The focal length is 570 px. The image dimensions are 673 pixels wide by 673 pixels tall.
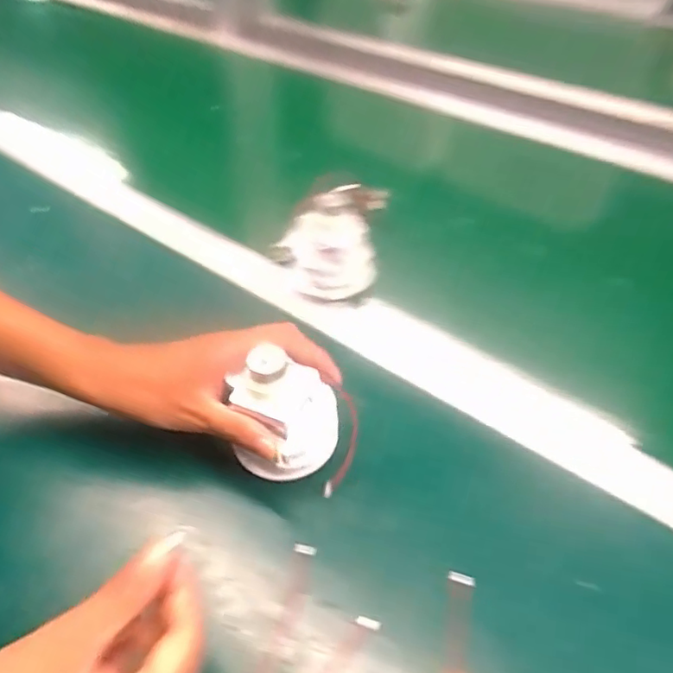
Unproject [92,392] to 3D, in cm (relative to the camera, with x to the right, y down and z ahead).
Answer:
(-15.4, 3.5, 35.6)

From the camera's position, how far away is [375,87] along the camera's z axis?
2.602 ft

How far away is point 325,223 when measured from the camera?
0.469 meters

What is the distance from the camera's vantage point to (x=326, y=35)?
0.911 meters

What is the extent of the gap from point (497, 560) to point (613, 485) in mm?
106

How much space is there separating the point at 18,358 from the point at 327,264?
0.798 ft

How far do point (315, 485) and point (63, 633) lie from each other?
171mm

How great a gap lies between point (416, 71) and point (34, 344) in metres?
0.664

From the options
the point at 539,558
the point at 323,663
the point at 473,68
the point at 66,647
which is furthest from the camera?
the point at 473,68

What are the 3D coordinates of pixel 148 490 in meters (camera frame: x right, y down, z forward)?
(-0.124, 0.101, 0.372)

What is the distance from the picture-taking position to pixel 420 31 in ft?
3.439

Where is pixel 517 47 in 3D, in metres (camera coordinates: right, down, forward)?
(0.315, -0.506, 1.017)

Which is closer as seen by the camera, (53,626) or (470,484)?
(53,626)

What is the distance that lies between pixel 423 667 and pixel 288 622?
0.076 meters

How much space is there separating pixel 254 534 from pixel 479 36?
3.231ft

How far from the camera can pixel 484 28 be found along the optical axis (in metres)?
0.998

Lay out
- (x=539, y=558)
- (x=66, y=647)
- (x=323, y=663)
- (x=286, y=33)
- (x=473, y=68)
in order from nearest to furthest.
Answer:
(x=66, y=647) → (x=323, y=663) → (x=539, y=558) → (x=473, y=68) → (x=286, y=33)

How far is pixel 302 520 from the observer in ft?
1.161

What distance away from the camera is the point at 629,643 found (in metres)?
0.306

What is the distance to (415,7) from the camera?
1.001 metres

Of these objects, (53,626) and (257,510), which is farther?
(257,510)

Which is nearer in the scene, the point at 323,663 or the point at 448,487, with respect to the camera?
the point at 323,663

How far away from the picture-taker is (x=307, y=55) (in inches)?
33.85
